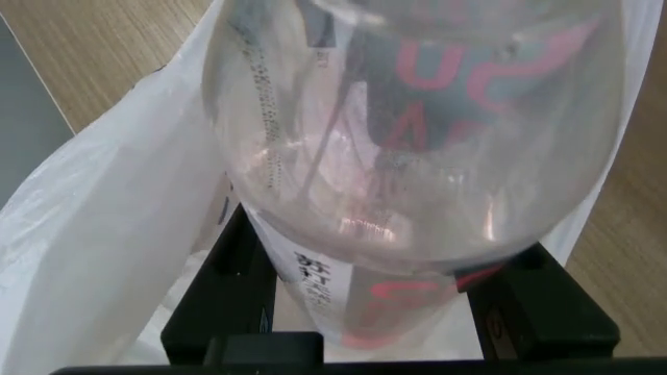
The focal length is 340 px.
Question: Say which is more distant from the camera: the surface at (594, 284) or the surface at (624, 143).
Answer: the surface at (624, 143)

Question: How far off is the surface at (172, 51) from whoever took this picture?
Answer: 0.214 m

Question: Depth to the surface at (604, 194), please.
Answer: 0.206 m

